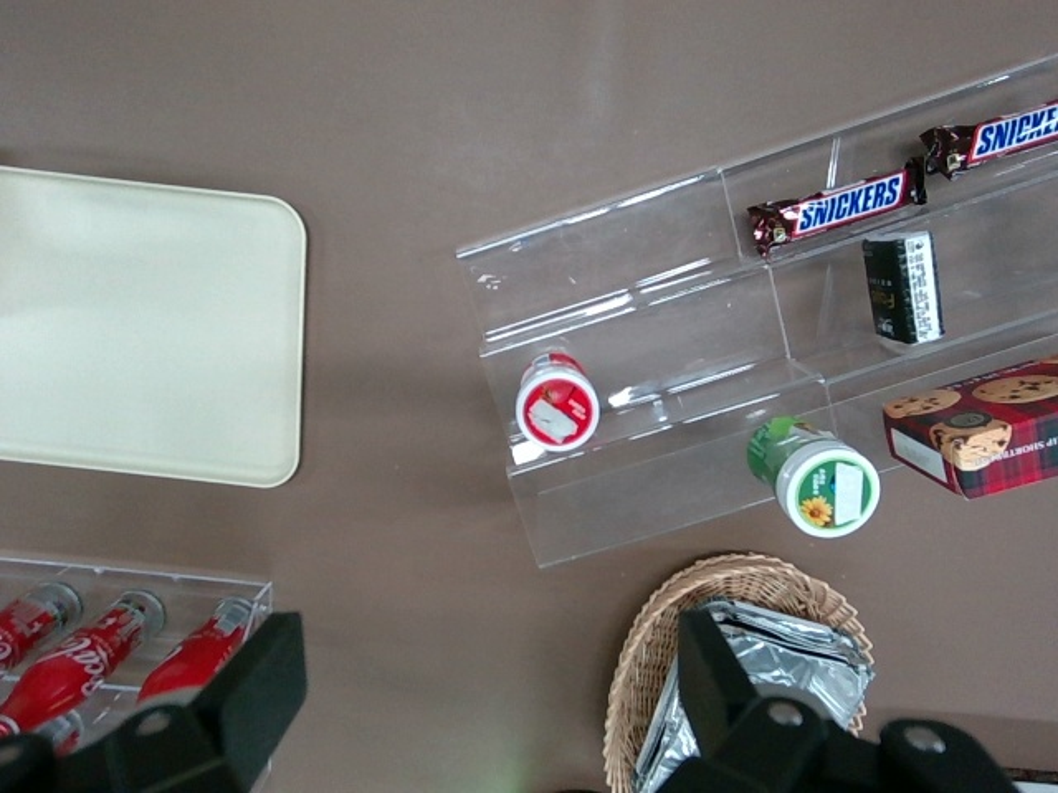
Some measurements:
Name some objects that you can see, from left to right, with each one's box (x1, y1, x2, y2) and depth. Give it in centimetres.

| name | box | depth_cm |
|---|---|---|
| clear plastic bin | [458, 58, 1058, 565] | 56.2 |
| red white round container | [516, 352, 600, 451] | 39.7 |
| wicker basket | [603, 553, 873, 793] | 59.5 |
| silver foil package | [633, 598, 875, 793] | 53.0 |
| green white round container | [747, 416, 881, 539] | 36.2 |
| chocolate bar | [747, 157, 926, 256] | 48.5 |

